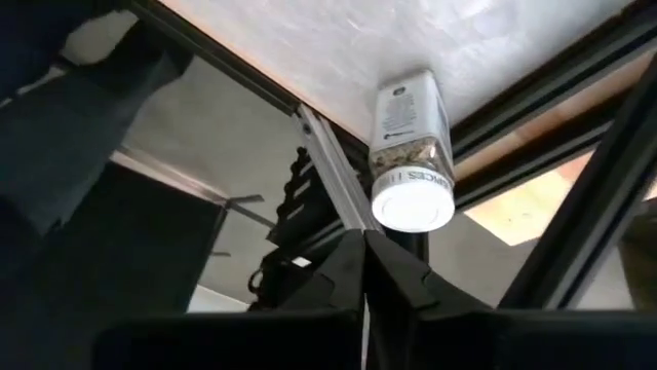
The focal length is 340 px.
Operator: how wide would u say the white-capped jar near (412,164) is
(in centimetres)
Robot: ~5.0 centimetres
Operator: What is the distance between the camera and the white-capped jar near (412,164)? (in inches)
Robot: ~7.1 inches
